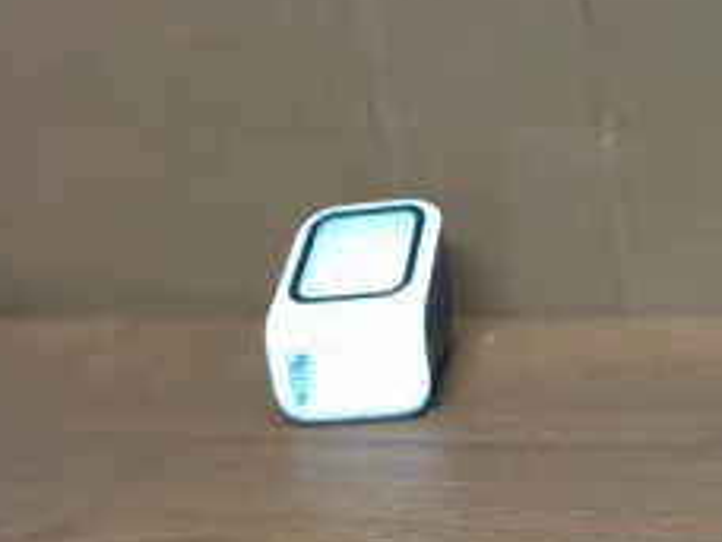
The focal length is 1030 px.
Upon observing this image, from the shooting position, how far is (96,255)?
0.83 m

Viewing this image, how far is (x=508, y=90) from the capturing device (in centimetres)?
62.8

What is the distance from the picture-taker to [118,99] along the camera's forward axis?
2.512ft

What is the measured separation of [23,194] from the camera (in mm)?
843

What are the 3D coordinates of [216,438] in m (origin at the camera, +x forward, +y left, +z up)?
(0.596, 0.077, -0.095)

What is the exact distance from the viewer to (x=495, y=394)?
57.4 centimetres

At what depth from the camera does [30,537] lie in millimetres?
536

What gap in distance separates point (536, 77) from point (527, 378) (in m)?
0.18

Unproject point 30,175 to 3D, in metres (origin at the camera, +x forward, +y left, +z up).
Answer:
(0.834, 0.240, 0.069)

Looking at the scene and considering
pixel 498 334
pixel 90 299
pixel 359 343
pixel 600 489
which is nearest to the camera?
pixel 600 489

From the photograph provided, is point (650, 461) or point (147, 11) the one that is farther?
point (147, 11)

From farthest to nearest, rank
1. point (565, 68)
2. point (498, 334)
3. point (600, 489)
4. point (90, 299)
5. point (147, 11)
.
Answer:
1. point (90, 299)
2. point (147, 11)
3. point (498, 334)
4. point (565, 68)
5. point (600, 489)

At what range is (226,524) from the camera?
50.7cm

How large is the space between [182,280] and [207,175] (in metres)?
0.09

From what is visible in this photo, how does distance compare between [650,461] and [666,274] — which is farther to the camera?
[666,274]

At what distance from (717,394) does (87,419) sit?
377 millimetres

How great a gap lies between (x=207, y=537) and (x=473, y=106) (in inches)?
11.99

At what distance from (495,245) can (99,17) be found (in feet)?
1.01

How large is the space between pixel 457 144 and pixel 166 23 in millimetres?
213

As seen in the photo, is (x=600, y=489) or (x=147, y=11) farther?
(x=147, y=11)

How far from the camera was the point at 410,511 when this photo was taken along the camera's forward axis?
478 mm

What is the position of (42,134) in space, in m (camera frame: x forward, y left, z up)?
(0.811, 0.224, 0.097)

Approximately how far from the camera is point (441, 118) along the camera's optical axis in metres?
0.66
